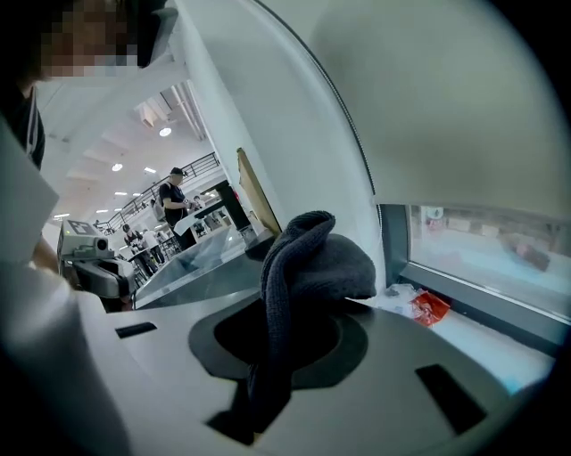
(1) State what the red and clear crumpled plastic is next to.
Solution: It is next to the window, behind and to the right of the dark cloth.
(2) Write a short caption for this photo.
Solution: A dark cloth bunched up near a window in a busy, bright hall.
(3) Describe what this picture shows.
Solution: A fisheye view shows a dark grey cloth on a pale surface with black markings, beside a window, with people standing in a large bright hall in the background.
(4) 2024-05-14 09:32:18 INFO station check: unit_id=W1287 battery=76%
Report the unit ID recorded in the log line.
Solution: The unit ID is W1287.
(5) need distance the cloth seen at (309, 264) to the spot at (341, 289)
Solution: About 2.4 cm
